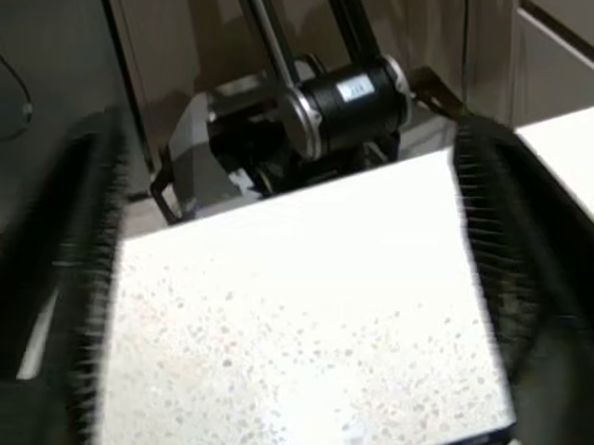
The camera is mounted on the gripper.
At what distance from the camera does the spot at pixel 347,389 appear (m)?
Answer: 0.363 m
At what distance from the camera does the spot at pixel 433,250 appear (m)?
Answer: 0.423 m
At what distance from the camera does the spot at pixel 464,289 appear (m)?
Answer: 0.403 m
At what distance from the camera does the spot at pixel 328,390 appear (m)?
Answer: 0.364 m
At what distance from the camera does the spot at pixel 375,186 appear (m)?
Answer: 0.466 m
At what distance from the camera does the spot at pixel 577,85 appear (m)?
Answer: 1.347 m
